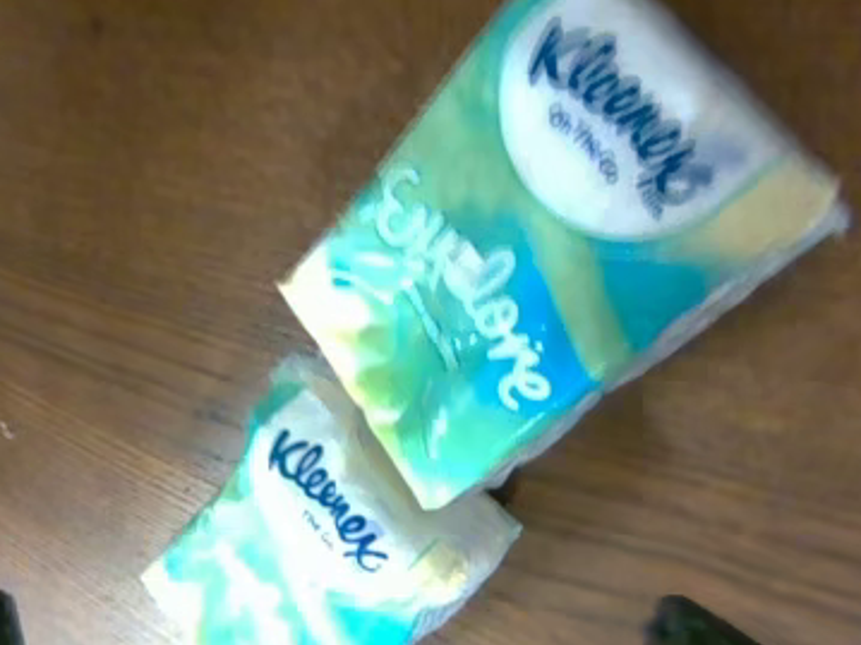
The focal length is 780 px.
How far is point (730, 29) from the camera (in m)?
0.121
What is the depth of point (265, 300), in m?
0.183
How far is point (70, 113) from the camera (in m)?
0.214
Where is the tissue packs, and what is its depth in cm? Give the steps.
Pixel: (531, 332)
Edge pixels: (327, 356), (721, 65)
Size in pixels = sqrt((721 - 327)^2 + (356 - 65)^2) = 490 px
Physical size ≈ 7.5 cm
Distance = focal length * physical size / size in pixels = 780 * 7.5 / 490 = 11.9 cm
